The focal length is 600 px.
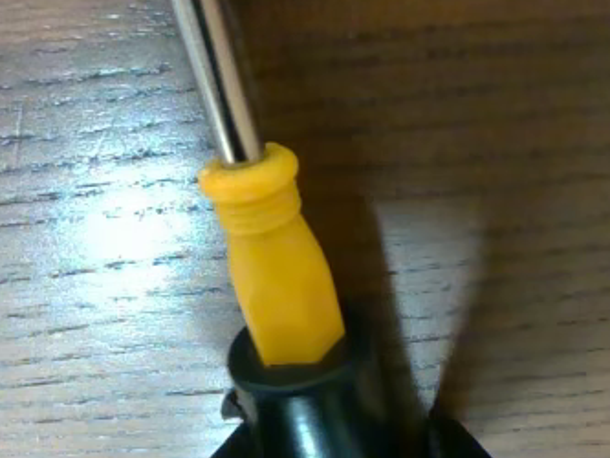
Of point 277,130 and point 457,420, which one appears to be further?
point 457,420

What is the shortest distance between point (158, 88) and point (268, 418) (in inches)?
1.58

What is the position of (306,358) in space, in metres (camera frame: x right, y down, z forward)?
(0.000, 0.015, 0.070)

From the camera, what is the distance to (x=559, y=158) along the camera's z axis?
2.57 inches

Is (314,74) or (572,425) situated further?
(572,425)

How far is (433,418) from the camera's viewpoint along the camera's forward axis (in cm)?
8.8

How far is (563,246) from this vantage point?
0.071m

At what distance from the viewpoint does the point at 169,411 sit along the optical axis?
9.1 centimetres

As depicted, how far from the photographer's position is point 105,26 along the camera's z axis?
6.3 centimetres

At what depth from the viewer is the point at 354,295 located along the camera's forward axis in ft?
0.254

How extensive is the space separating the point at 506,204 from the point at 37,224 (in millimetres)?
57

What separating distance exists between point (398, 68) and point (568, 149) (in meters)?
0.021

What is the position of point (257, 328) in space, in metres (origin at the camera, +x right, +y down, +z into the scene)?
(-0.005, 0.012, 0.069)

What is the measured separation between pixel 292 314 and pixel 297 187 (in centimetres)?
1.5

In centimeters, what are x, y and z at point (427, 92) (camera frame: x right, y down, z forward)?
(1.3, -1.5, 6.3)

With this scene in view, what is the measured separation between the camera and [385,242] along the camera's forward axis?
73mm

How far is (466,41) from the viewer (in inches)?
2.36

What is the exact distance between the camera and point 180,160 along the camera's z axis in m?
0.070

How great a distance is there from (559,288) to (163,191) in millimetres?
51

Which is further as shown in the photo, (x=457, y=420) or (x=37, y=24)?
(x=457, y=420)
